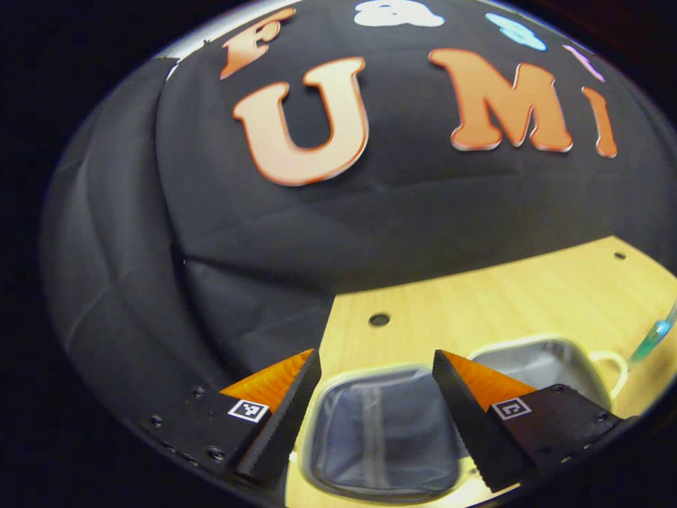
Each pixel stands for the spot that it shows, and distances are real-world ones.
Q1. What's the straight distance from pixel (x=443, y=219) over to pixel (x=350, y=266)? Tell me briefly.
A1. About 28.6 centimeters apart.

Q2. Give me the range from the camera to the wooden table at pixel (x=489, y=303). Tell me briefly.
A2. 46.6 centimeters from the camera.

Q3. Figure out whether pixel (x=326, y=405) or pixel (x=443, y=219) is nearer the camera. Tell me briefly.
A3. Looks like pixel (x=326, y=405).

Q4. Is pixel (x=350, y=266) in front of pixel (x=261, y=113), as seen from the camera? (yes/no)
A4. No.

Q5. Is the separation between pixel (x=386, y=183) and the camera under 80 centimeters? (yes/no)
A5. Yes.

